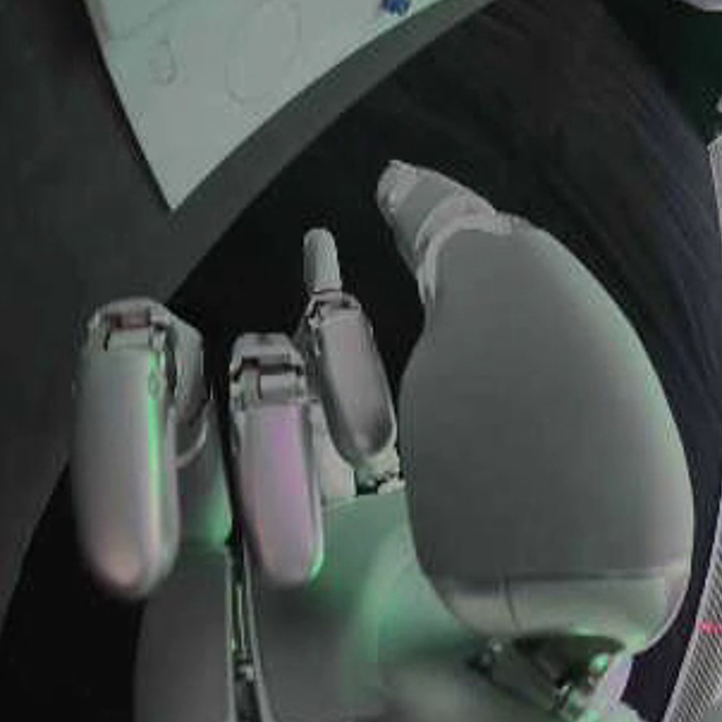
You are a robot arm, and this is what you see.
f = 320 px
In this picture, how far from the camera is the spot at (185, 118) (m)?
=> Roughly 0.149 metres.
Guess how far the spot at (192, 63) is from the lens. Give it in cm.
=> It's roughly 12.6 centimetres from the lens.
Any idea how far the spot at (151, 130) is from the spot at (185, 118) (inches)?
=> They're about 0.9 inches apart.
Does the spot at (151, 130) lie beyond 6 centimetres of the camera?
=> yes
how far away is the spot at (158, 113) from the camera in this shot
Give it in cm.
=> It's roughly 13.1 centimetres from the lens.
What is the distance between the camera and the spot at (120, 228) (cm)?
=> Depth: 16.5 centimetres.
